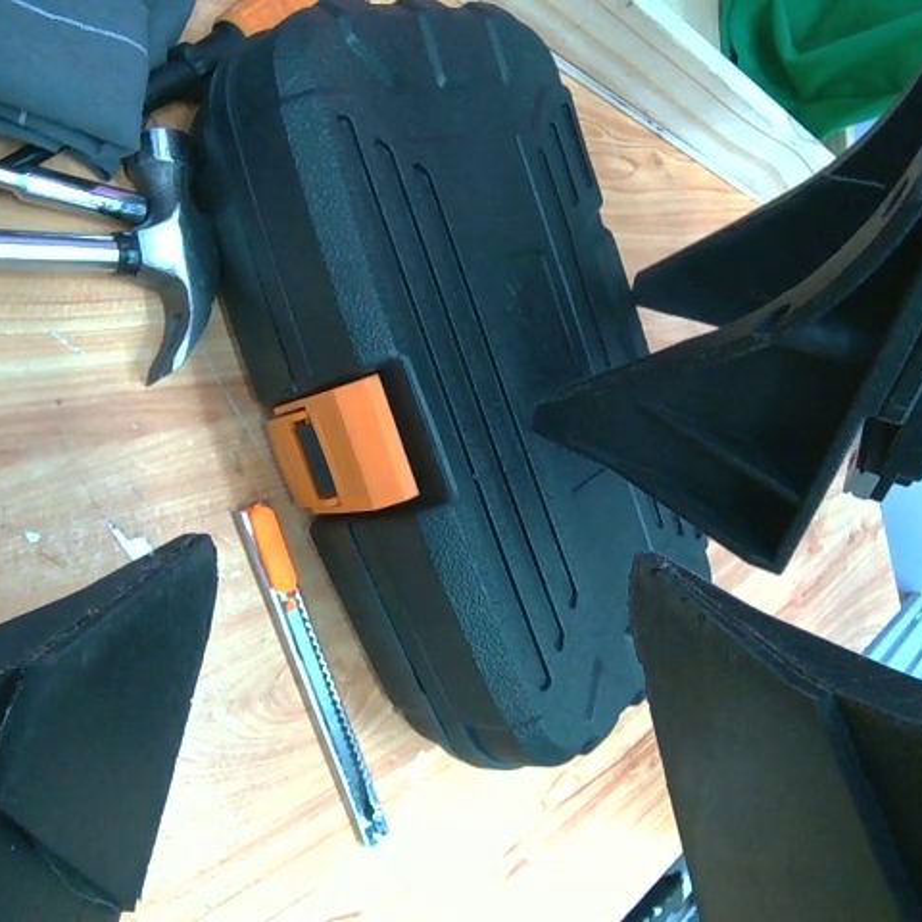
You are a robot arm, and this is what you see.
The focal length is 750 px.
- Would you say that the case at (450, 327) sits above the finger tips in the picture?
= yes
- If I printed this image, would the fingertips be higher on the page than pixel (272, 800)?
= yes
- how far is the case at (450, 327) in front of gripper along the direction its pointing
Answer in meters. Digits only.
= 0.09
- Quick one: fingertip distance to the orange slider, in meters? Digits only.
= 0.11
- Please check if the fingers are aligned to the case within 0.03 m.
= yes
